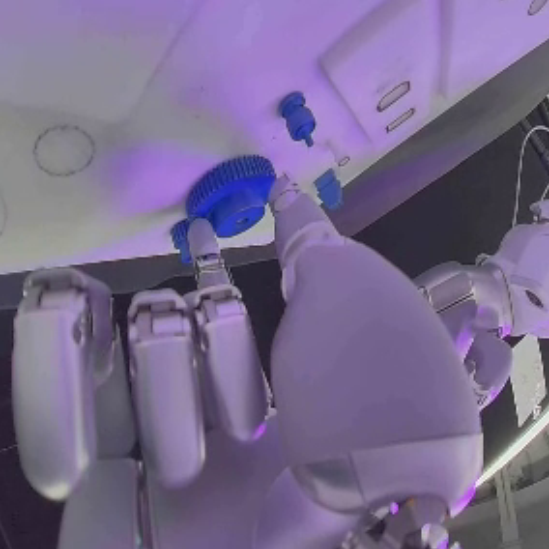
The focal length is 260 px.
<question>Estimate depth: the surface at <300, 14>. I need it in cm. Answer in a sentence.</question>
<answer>The surface at <300, 14> sits 7.5 cm from the camera.</answer>
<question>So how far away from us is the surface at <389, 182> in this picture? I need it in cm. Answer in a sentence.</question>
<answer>The distance from the camera to the surface at <389, 182> is 35.3 cm.</answer>
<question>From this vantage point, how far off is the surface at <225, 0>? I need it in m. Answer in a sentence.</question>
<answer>The depth of the surface at <225, 0> is 0.060 m.</answer>
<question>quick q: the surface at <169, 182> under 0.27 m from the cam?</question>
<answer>yes</answer>
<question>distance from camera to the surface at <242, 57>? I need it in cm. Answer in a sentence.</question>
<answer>In camera coordinates, the surface at <242, 57> has a depth of 8.2 cm.</answer>
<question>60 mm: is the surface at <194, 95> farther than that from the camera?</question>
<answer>yes</answer>
